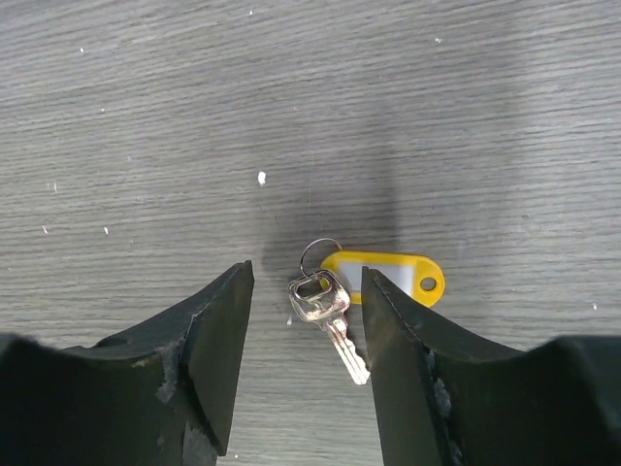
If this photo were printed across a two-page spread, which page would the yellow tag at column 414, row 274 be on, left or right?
right
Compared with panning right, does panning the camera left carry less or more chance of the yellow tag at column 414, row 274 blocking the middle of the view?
less
